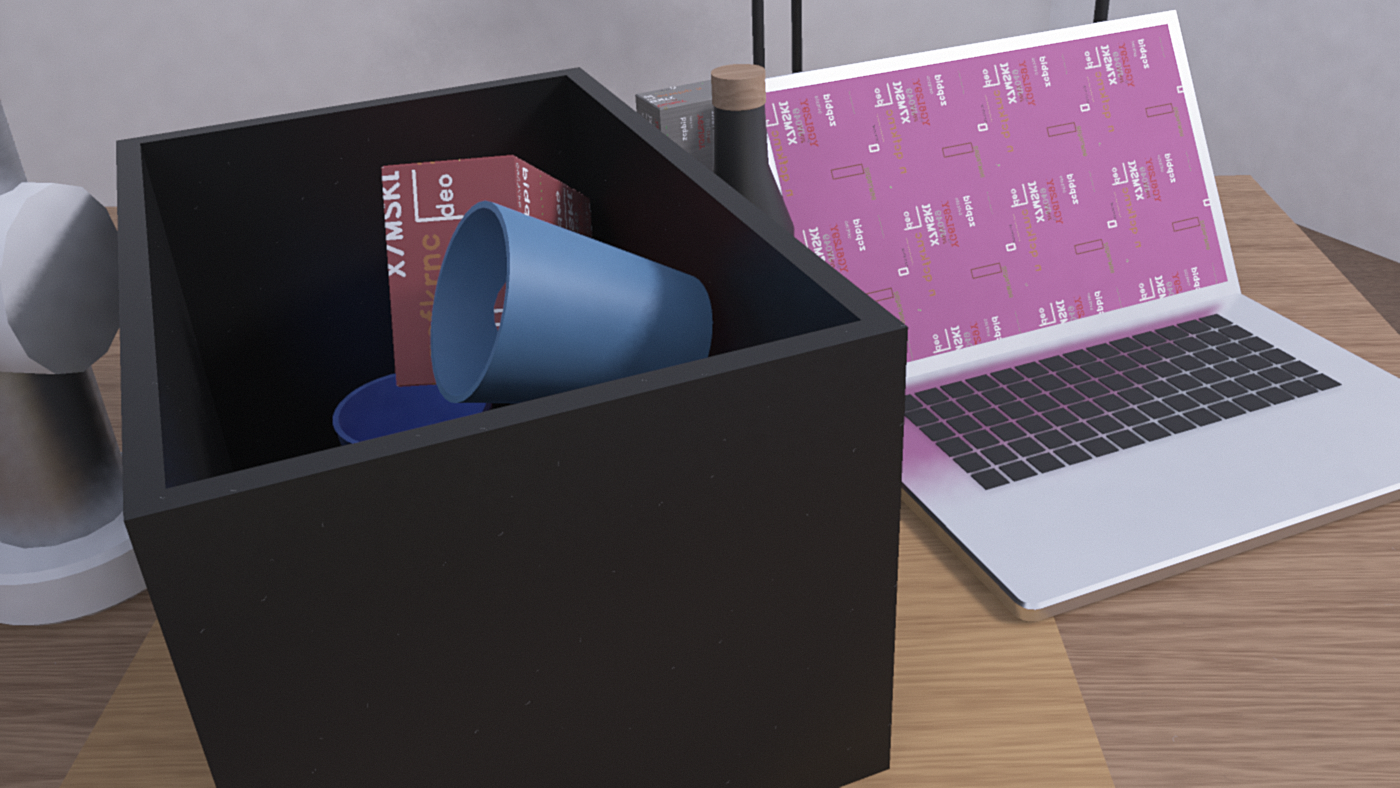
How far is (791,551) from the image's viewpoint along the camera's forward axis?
1.536 feet

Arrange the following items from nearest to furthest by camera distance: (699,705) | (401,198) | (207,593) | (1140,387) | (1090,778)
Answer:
(207,593), (699,705), (1090,778), (401,198), (1140,387)

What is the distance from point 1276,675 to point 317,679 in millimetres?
439

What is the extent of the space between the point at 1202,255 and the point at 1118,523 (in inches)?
12.20

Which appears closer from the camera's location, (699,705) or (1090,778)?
(699,705)

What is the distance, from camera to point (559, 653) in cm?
44.7

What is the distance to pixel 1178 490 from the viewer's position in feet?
2.298

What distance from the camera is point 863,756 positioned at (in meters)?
0.540

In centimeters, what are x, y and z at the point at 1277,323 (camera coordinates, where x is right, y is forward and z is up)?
(40.0, 86.3, 4.9)

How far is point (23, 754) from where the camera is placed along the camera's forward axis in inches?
23.02

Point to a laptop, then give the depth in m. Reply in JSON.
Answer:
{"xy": [1074, 313], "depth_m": 0.864}

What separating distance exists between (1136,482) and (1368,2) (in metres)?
2.630

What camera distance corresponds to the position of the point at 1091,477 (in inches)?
28.17

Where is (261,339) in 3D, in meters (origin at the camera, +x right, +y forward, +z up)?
(-0.258, 0.735, 0.032)

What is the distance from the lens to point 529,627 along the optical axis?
436mm

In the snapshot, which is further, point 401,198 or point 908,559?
point 908,559

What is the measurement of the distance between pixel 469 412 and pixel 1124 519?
368 mm

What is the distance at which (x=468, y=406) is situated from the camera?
2.329ft
